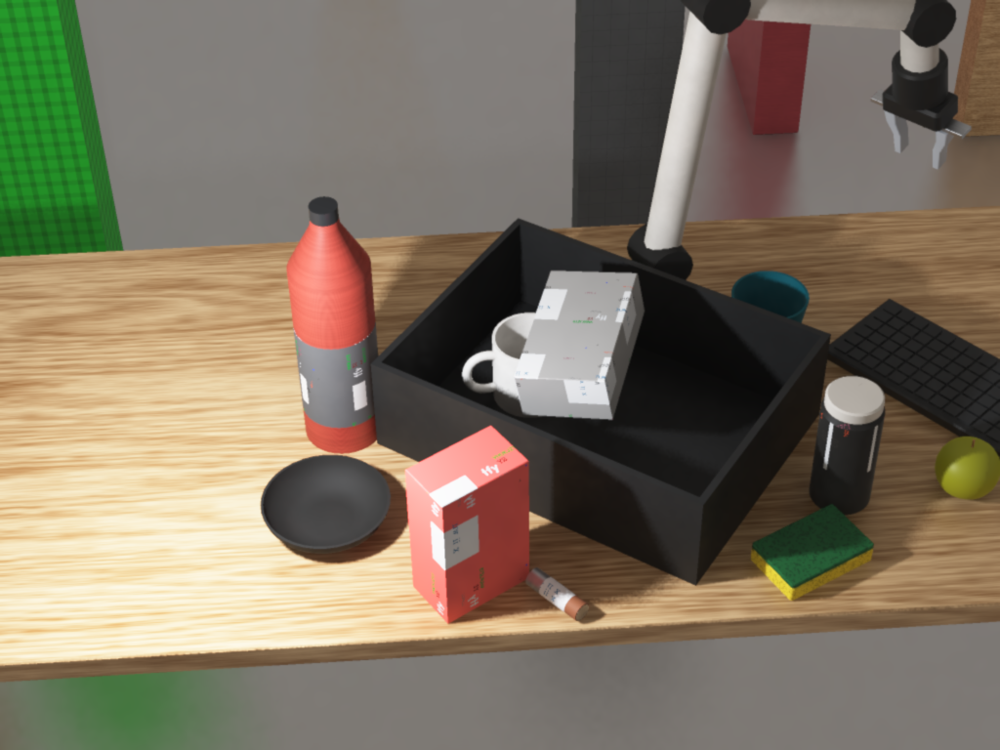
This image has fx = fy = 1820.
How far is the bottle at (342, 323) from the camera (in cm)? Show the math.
Actual size ≈ 8.6 cm
Edge pixels: (293, 328), (375, 321)
Size in the image = √((375 - 293)² + (328 - 321)²) = 82 px
Distance = focal length × actual size / size in the image = 1820 × 8.6 / 82 = 190.9 cm
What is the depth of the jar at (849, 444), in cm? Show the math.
Actual size ≈ 6.4 cm
Edge pixels: (817, 439), (878, 450)
Size in the image = √((878 - 817)² + (450 - 439)²) = 62 px
Distance = focal length × actual size / size in the image = 1820 × 6.4 / 62 = 187.9 cm
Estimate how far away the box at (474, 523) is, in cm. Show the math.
Actual size ≈ 12.0 cm
Edge pixels: (409, 528), (529, 520)
Size in the image = √((529 - 409)² + (528 - 520)²) = 120 px
Distance = focal length × actual size / size in the image = 1820 × 12.0 / 120 = 182.0 cm
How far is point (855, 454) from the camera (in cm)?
187.5
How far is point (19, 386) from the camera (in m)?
2.113
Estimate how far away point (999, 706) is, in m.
2.914
